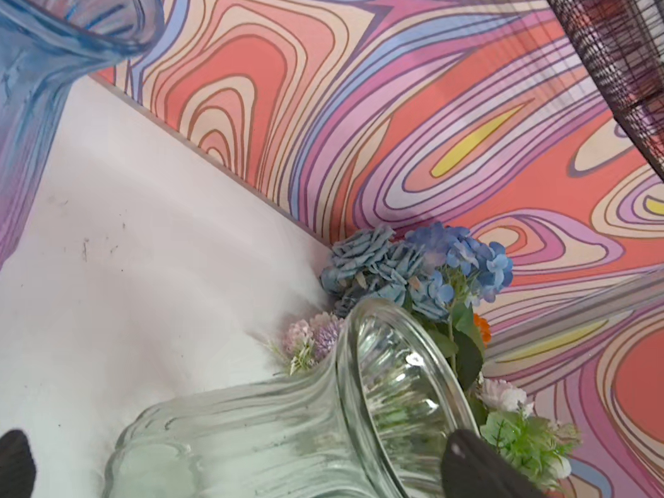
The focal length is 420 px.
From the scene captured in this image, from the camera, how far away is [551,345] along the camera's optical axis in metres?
0.950

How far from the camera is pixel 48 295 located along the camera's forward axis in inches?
11.22

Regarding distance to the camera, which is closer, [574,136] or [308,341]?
[308,341]

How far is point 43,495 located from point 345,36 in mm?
495

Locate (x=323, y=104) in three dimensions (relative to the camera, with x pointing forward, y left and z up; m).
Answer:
(0.555, 0.015, 0.178)

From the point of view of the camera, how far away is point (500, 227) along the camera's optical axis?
2.535 feet

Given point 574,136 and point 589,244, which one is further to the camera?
point 589,244

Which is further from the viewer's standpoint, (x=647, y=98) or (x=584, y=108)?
(x=584, y=108)

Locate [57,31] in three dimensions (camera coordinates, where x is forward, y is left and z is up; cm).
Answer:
(12.0, 9.1, 6.8)

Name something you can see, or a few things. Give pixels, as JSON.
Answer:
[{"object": "clear glass vase", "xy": [282, 458]}]

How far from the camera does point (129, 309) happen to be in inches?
13.36

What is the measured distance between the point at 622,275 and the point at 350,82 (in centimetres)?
63.4

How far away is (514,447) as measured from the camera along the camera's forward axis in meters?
0.576

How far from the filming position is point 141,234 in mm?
385

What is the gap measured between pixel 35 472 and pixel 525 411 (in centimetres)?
58.5

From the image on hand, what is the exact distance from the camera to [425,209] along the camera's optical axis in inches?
28.32

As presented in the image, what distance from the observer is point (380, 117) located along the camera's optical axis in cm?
58.4

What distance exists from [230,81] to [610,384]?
31.33 inches
